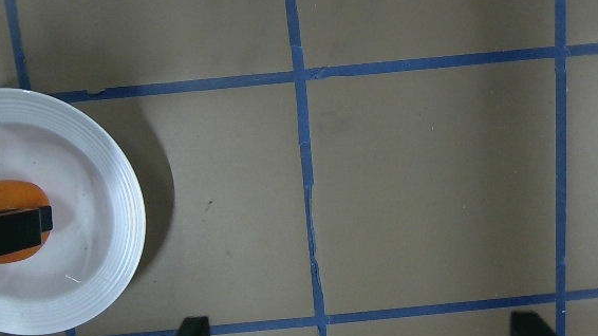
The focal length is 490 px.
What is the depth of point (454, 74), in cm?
44.7
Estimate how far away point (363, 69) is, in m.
0.443
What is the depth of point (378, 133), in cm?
45.4
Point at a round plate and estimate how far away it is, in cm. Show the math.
Position in the image: (37, 140)
Endpoints: (62, 103), (62, 330)
Size in the image = 330 - 103 = 227 px
Physical size: about 20.8 cm
Distance from the camera = focal length * physical size / size in the image = 490 * 20.8 / 227 = 44.9 cm
